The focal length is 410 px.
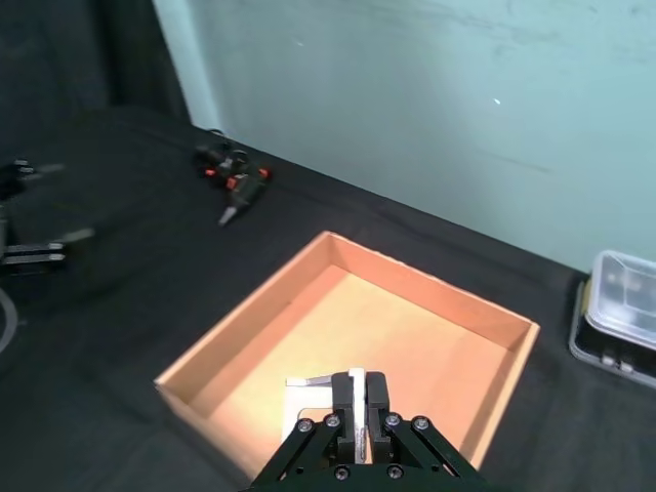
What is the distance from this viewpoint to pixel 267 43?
0.841 m

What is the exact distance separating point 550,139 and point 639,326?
39.6cm

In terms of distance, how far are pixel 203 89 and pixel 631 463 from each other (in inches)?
42.47

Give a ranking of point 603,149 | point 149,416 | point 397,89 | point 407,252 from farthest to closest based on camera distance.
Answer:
point 397,89 > point 603,149 > point 407,252 > point 149,416

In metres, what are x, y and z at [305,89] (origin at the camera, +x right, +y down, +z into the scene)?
(-0.045, -0.329, 0.844)

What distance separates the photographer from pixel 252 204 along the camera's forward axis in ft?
1.634

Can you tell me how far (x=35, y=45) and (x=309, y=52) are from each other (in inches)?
19.15

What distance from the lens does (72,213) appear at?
48.9cm

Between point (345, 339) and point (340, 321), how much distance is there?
0.80 inches

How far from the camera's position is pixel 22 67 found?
706 millimetres

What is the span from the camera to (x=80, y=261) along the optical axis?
1.396 feet

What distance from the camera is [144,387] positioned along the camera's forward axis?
31.5cm

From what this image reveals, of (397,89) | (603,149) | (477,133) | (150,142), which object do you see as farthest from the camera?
(397,89)

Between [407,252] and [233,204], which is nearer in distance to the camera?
[407,252]

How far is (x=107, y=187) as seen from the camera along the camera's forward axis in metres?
0.534

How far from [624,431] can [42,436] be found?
41.7 cm

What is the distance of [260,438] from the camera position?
0.283 meters

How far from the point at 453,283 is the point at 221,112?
34.62 inches

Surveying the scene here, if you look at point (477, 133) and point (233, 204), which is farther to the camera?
point (477, 133)

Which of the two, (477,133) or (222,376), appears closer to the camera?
(222,376)

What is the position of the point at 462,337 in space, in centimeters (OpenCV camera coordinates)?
(11.6, 7.8, 34.5)

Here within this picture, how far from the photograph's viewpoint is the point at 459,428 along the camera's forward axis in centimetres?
28.5

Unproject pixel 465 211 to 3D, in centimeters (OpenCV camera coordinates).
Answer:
(26.4, -6.7, 76.8)
